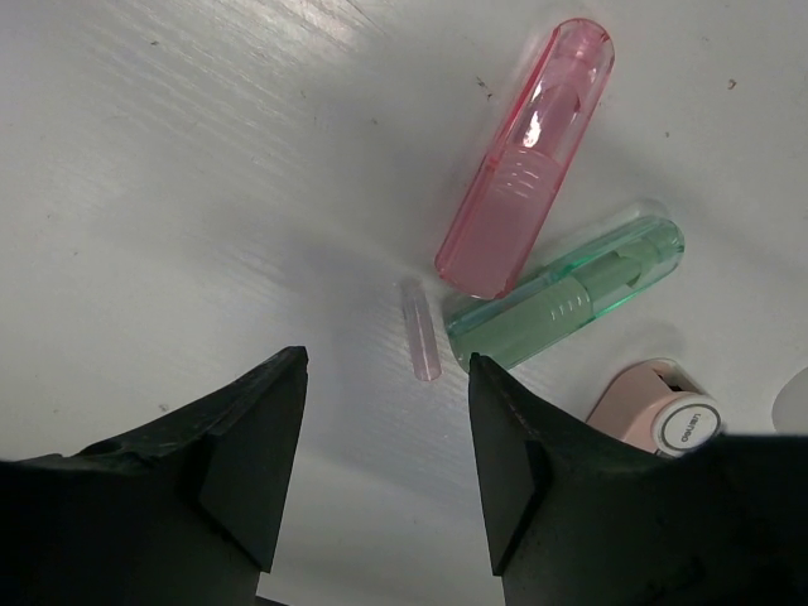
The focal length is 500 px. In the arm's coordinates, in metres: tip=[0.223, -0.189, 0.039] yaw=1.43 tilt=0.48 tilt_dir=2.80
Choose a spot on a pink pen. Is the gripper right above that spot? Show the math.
Pink pen: at (509, 198)
Spot straight below the gripper: (378, 321)
Offset right in the picture ~ 0.039 m
Offset up in the picture ~ 0.045 m
Picture right, in the arm's axes = (cos(yaw), sin(yaw)) = (cos(1.43), sin(1.43)) = (0.140, 0.990)
Picture up, in the arm's axes = (-sin(yaw), cos(yaw)) = (-0.990, 0.140)
Move = offset right * picture right + offset up * picture up = 0.039 * (0.140, 0.990) + 0.045 * (-0.990, 0.140) = (-0.039, 0.045) m
New position = tip + move = (0.223, -0.189) + (-0.039, 0.045) = (0.184, -0.144) m
Length of the move = sqrt((-0.039)**2 + 0.045**2) = 0.060 m
Lined up (within 0.02 m)? 0.060 >= 0.02, so no
